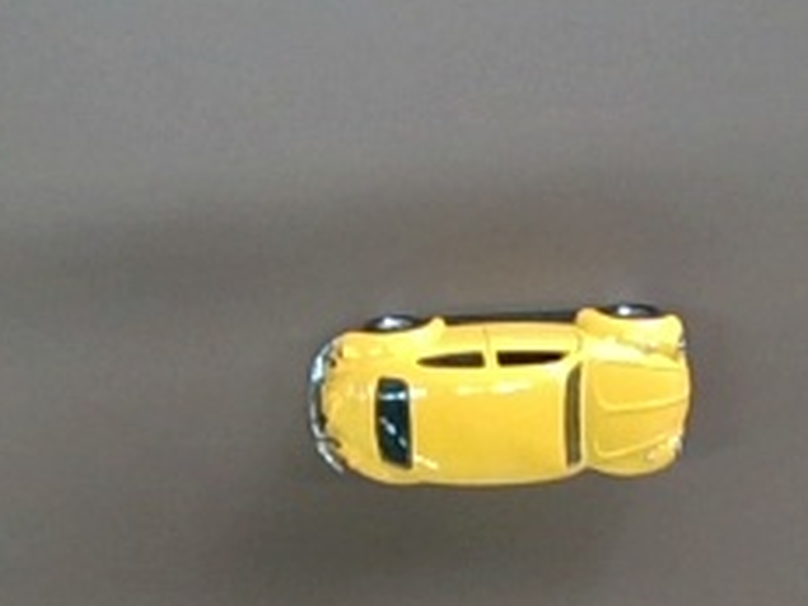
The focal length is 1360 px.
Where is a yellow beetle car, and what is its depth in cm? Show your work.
Pixel: (466, 397)
Edges: (309, 408), (689, 387)
Apparent size = √((689 - 309)² + (408 - 387)²) = 381 px
True size ≈ 11.0 cm
Depth = focal length × true size / apparent size = 1360 × 11.0 / 381 = 39.3 cm
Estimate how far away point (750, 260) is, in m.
0.397
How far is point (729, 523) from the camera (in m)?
0.422
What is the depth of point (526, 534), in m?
0.420
